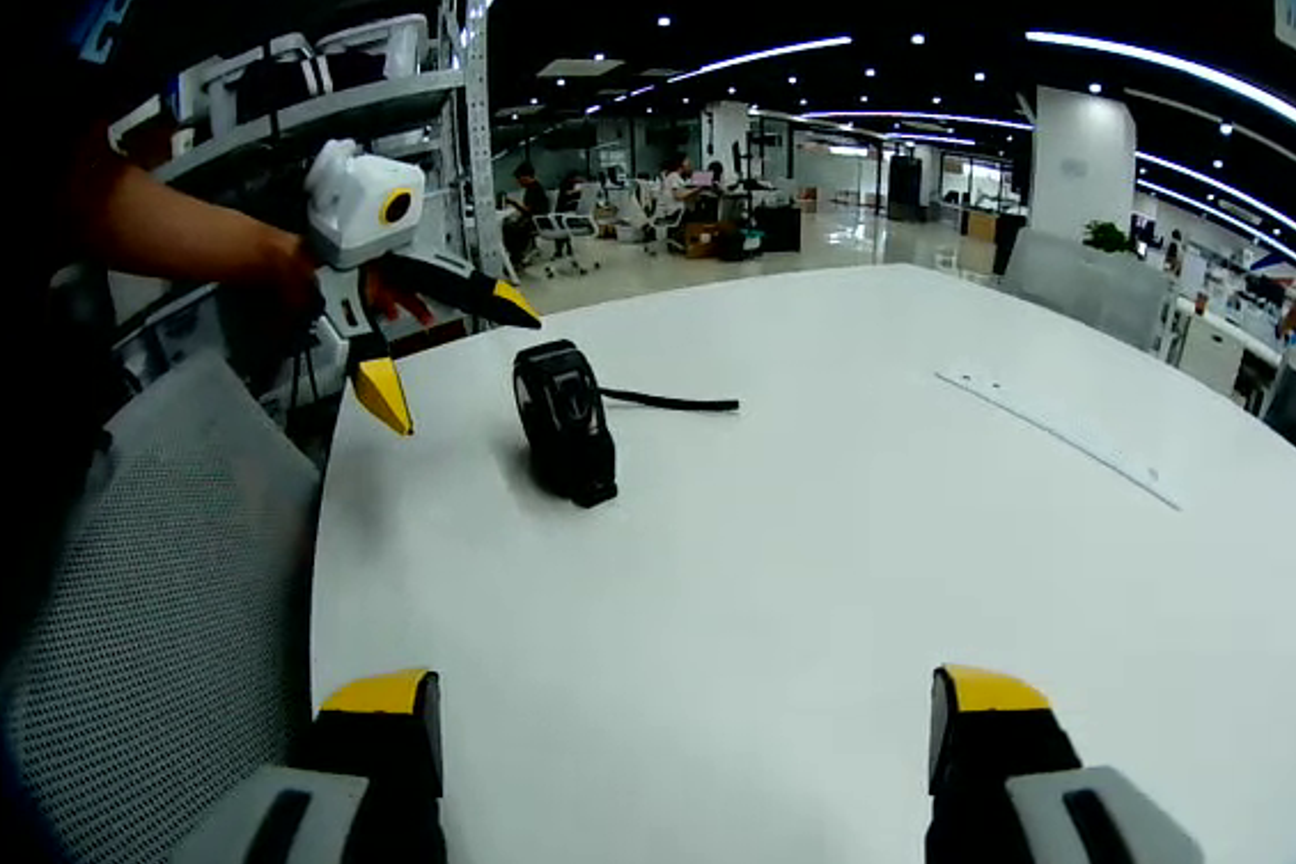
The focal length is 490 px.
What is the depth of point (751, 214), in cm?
464.8
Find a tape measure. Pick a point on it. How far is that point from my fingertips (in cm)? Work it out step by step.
Where the fingertips would meet: pixel (704, 668), depth: about 12.5 cm
Tape measure: pixel (563, 420), depth: about 28.7 cm
Forward = object depth - fingertip depth = 28.7 - 12.5 = 16.2 cm
Right of the fingertips: about -8.1 cm
Down from the fingertips: about -7.8 cm
Straight-line distance = sqrt(forward^2 + right^2 + down^2) = sqrt(16.2^2 + (-8.1)^2 + (-7.8)^2) = 19.7 cm
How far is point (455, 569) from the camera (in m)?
0.251
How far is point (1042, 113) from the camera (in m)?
3.379
